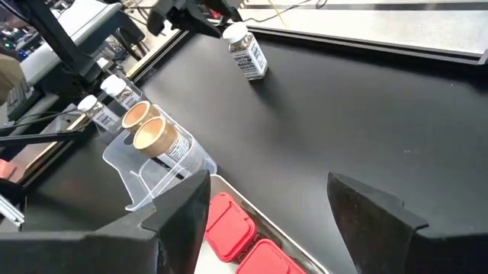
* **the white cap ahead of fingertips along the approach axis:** 38 cm
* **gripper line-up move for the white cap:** left 3 cm, then up 8 cm
